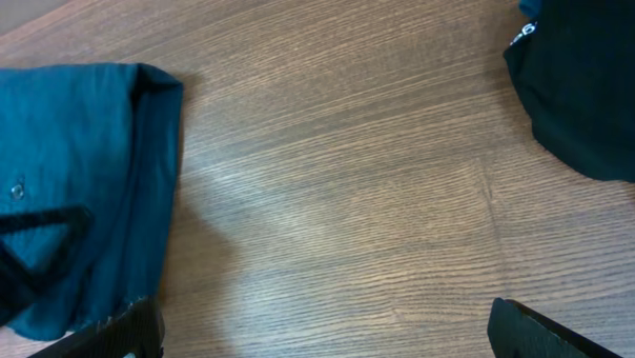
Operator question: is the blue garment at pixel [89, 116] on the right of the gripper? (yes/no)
no

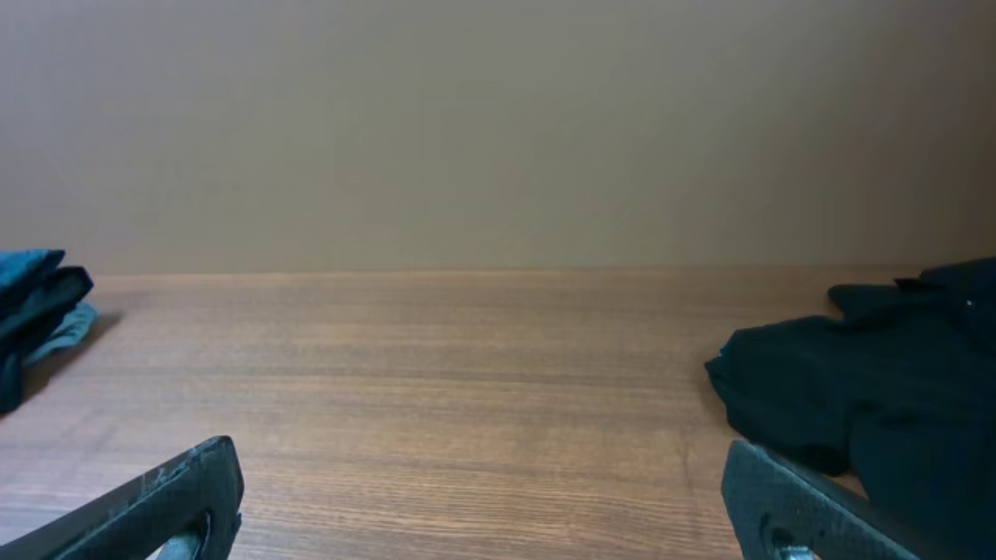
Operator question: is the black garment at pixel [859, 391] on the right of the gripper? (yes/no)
yes

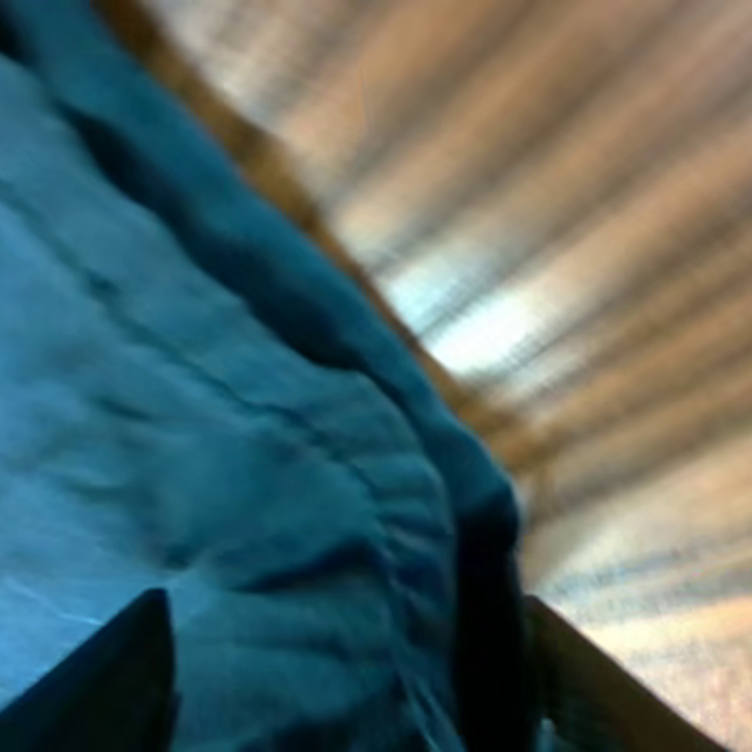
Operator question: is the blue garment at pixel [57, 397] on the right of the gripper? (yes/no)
no

